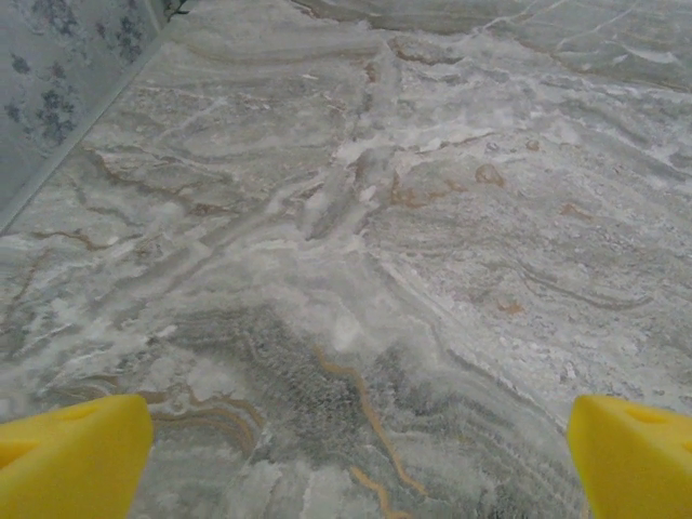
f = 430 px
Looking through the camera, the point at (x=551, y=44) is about 0.28 m away.
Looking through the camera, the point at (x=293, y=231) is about 0.20 m away.
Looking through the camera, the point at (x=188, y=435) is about 0.15 m away.
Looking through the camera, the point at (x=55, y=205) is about 0.22 m away.
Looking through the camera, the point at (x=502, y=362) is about 0.16 m away.
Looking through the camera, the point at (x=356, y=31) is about 0.31 m away.
